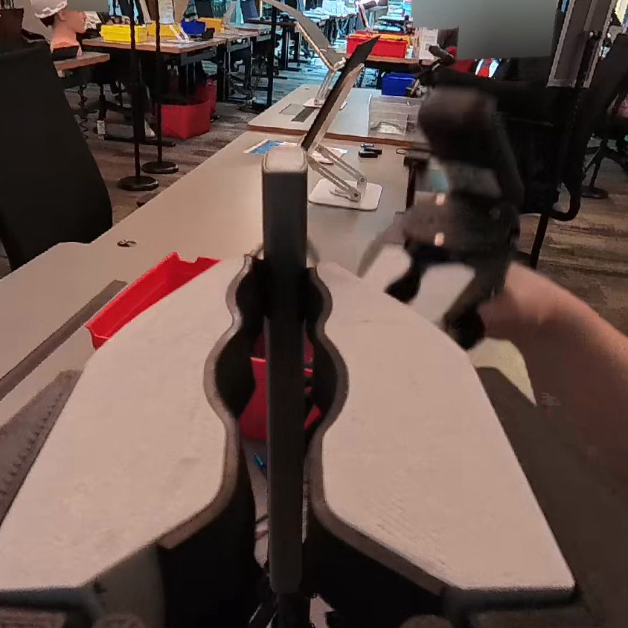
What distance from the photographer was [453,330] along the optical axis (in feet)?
1.22

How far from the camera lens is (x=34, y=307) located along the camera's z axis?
808 millimetres

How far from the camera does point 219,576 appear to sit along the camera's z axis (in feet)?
0.24

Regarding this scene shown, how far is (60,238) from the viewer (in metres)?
1.22

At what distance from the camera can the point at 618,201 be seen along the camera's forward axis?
4253mm

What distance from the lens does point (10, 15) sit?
8.796 ft

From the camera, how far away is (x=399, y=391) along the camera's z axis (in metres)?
0.09

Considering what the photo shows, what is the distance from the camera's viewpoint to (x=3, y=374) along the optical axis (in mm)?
666
